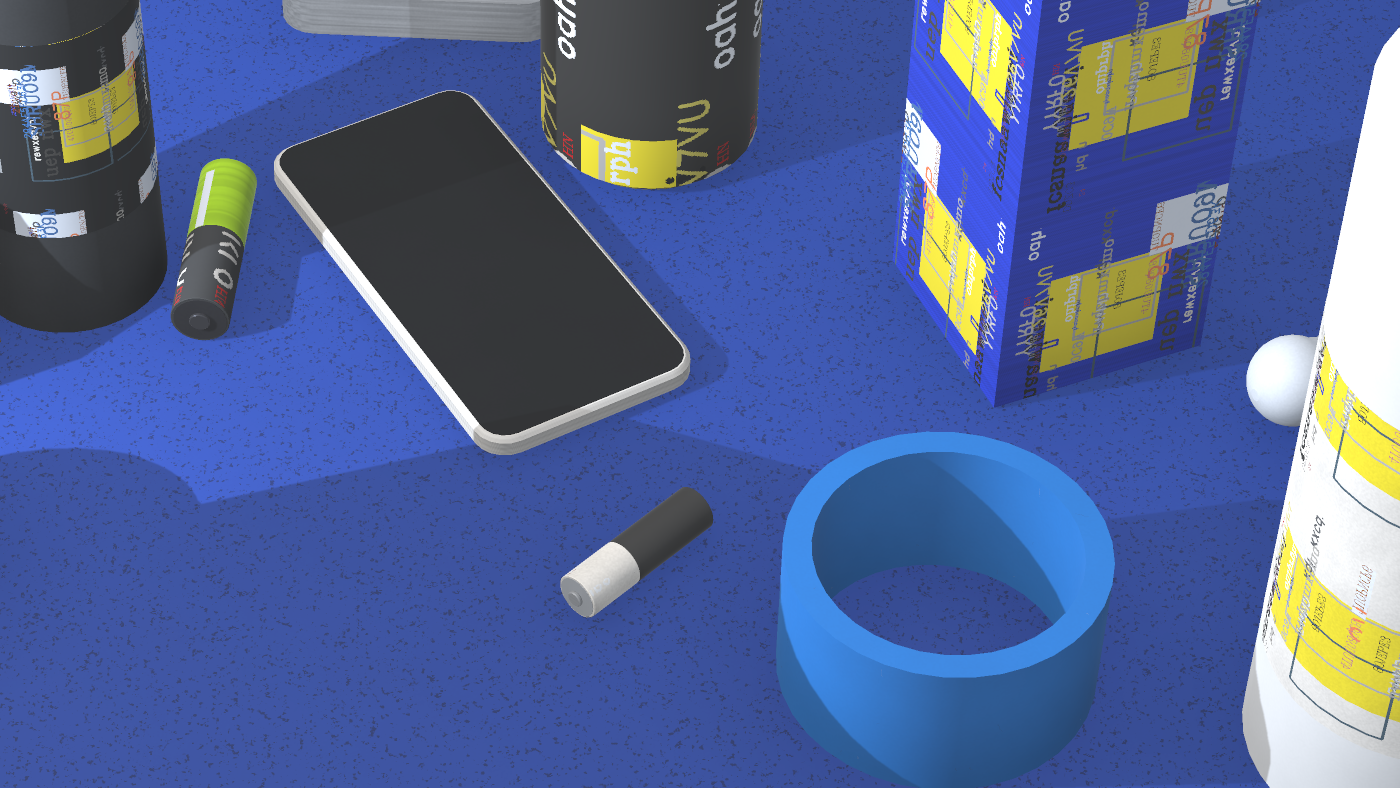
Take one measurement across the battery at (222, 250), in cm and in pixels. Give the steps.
Real size: about 1.8 cm
Edges: (186, 243), (242, 254)
Apparent size = sqrt((242 - 186)^2 + (254 - 243)^2) = 57 px
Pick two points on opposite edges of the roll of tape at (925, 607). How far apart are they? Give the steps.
Real size: about 9.0 cm
Edges: (780, 587), (1104, 633)
Apparent size = sqrt((1104 - 780)^2 + (633 - 587)^2) = 327 px
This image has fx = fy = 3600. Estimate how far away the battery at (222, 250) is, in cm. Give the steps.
Depth = focal length * real size / apparent size = 3600 * 1.8 / 57 = 113.7 cm
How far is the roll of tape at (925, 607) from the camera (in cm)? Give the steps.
Depth = focal length * real size / apparent size = 3600 * 9.0 / 327 = 99.1 cm
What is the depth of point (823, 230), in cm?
115.8
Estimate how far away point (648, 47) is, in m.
1.12
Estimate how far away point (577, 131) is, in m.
1.16
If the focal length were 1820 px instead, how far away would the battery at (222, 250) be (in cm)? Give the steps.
Depth = focal length * real size / apparent size = 1820 * 1.8 / 57 = 57.5 cm
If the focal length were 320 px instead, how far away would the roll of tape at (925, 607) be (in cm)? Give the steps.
Depth = focal length * real size / apparent size = 320 * 9.0 / 327 = 8.8 cm
